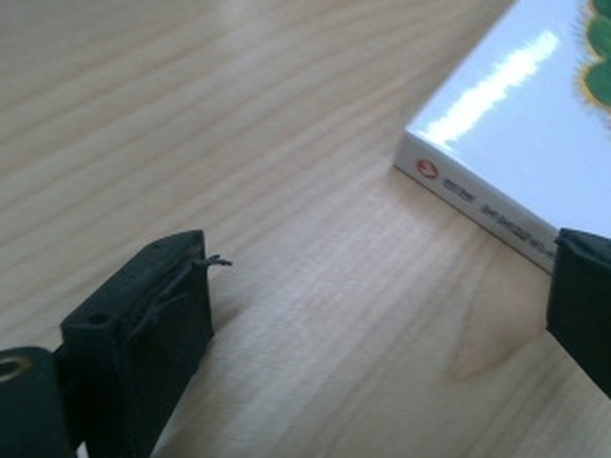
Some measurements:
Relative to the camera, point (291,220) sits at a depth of 12.0 centimetres.
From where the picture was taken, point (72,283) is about 11.0 centimetres away.
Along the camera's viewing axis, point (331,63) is 14.6 centimetres out.
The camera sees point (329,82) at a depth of 14.2 centimetres.
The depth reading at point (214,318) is 10.8 centimetres.
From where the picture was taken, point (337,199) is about 12.4 centimetres away.
